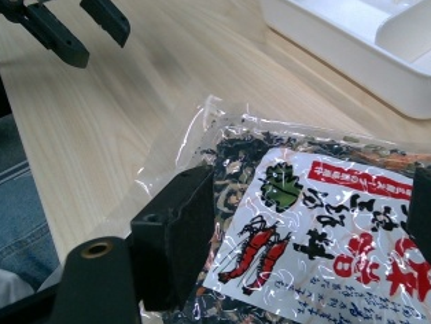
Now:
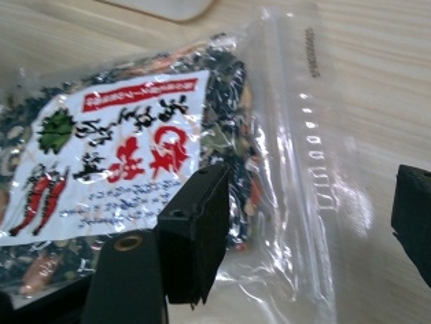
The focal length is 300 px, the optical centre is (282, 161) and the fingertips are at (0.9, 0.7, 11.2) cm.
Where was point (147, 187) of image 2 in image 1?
[382, 301]
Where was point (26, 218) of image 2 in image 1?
[238, 269]
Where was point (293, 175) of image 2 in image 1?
out of view
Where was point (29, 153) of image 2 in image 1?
[250, 197]
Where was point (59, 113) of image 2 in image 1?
[283, 167]
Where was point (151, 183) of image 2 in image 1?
[388, 299]
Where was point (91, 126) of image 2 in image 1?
[317, 198]
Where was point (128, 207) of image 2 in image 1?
[358, 315]
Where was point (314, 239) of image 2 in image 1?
out of view
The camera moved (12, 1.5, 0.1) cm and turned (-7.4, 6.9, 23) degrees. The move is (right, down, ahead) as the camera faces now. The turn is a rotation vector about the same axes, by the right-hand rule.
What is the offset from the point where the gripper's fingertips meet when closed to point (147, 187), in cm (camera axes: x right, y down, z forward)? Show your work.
In image 1: (382, 301)
Lens distortion: small
With the camera's turn undone = (382, 301) rotated by (7.4, -6.9, -23) degrees = (376, 214)
Disparity in x = 376 - 147 = 229 px
Pixels from centre = 376 - 282 = 94 px
Depth = (focal length · move right - pixels from centre · move ahead) / disparity = (300 · 12 - 94 · 0.1) / 229 = (3600 - 9.4) / 229 = 3590.6 / 229 = 15.7 cm
Right of the camera = (x - centre x) · depth / focal length = (147 - 282) · 15.7 / 300 = -7.1 cm
Down from the camera = (y - centre y) · depth / focal length = (187 - 161) · 15.7 / 300 = 1.4 cm
Offset = (right, down, depth) - fingertips = (-7.1, 1.4, 15.7) - (0.9, 0.7, 11.2) = (-8.0, 0.7, 4.5) cm
Is that point where the fingertips would close? no
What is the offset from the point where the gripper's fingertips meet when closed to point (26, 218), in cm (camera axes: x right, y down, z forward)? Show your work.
In image 1: (238, 269)
Lens distortion: small
With the camera's turn undone = (238, 269) rotated by (7.4, -6.9, -23) degrees = (241, 245)
Disparity in x = 241 - 26 = 215 px
Pixels from centre = 241 - 282 = -41 px
Depth = (focal length · move right - pixels from centre · move ahead) / disparity = (300 · 12 - (-41) · 0.1) / 215 = (3600 - (-4.1)) / 215 = 3604.1 / 215 = 16.8 cm
Right of the camera ≈ -14.5 cm
Down from the camera ≈ 3.2 cm
Offset = (right, down, depth) - fingertips = (-14.5, 3.2, 16.8) - (0.9, 0.7, 11.2) = (-15.4, 2.5, 5.6) cm
Is that point where the fingertips would close? no
